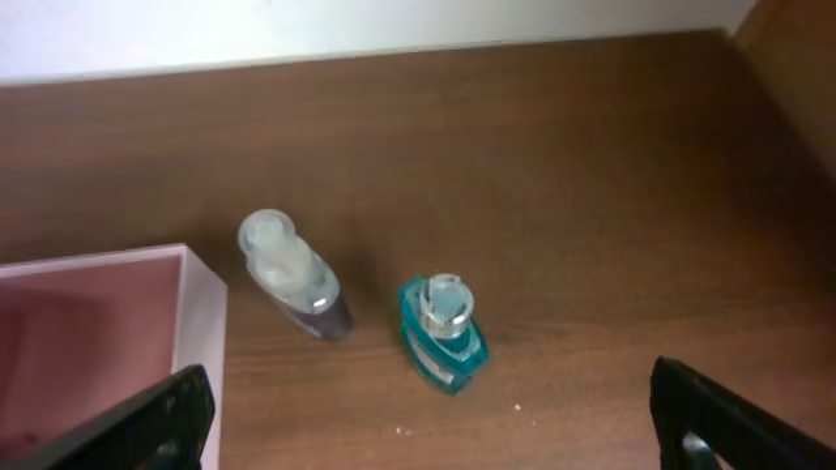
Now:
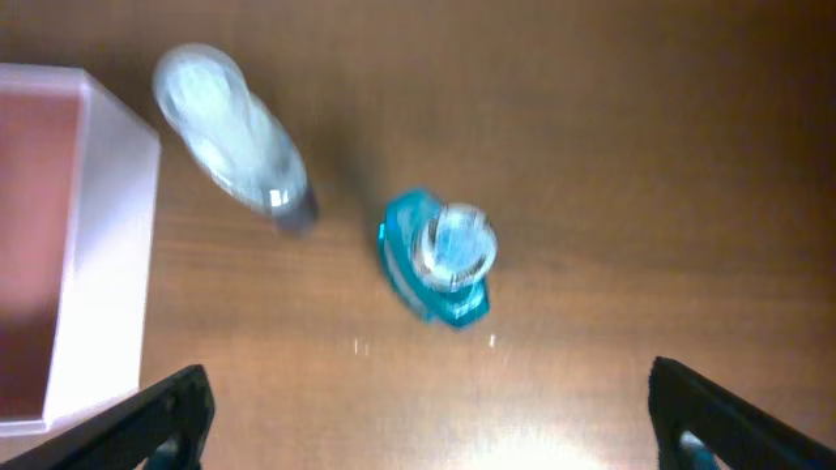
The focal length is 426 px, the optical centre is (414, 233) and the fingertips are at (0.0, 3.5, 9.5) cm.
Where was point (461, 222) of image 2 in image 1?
[446, 280]
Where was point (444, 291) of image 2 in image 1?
[446, 338]
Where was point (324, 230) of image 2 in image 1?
[359, 338]
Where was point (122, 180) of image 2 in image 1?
[204, 318]
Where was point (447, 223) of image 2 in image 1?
[436, 283]
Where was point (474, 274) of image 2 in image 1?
[461, 316]
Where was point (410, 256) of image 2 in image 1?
[420, 323]
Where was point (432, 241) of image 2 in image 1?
[427, 299]
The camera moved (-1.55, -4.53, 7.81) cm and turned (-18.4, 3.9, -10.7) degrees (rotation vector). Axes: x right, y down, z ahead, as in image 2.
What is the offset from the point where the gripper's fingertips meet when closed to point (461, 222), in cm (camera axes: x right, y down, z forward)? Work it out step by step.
Match in image 1: (446, 280)
Lens distortion: small
Corrected for the turn = (446, 280) rotated by (18.4, -3.9, 10.7) degrees = (421, 145)
Parallax in y = 145 - 222 = -77 px
Pixels from centre = 145 - 233 = -88 px
Depth = (focal length * move down - pixels from centre * move ahead) / parallax = (426 * (-4.53) - (-88) * 7.81) / (-77) = (-1929.78 - (-687.28)) / (-77) = -1242.5 / (-77) = 16.1 cm
Right of the camera = (x - centre x) * depth / focal length = (461 - 414) * 16.1 / 426 = 1.8 cm
Down from the camera = (y - centre y) * depth / focal length = (222 - 233) * 16.1 / 426 = -0.4 cm
From the fingertips = (right, down, depth) - fingertips = (1.8, -0.4, 16.1) - (0.0, 3.5, 9.5) = (1.8, -3.9, 6.6) cm
Between the fingers? no
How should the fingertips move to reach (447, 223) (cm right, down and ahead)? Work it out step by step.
Match in image 1: (436, 283)
Lens distortion: small
Corrected for the turn = (436, 283) rotated by (18.4, -3.9, 10.7) degrees = (410, 146)
Parallax in y = 146 - 223 = -77 px
Pixels from centre = 146 - 233 = -87 px
Depth = (focal length * move down - pixels from centre * move ahead) / parallax = (426 * (-4.53) - (-87) * 7.81) / (-77) = (-1929.78 - (-679.47)) / (-77) = -1250.31 / (-77) = 16.2 cm
Right of the camera = (x - centre x) * depth / focal length = (447 - 414) * 16.2 / 426 = 1.3 cm
Down from the camera = (y - centre y) * depth / focal length = (223 - 233) * 16.2 / 426 = -0.4 cm
From the fingertips = (right, down, depth) - fingertips = (1.3, -0.4, 16.2) - (0.0, 3.5, 9.5) = (1.3, -3.9, 6.7) cm
Between the fingers? no
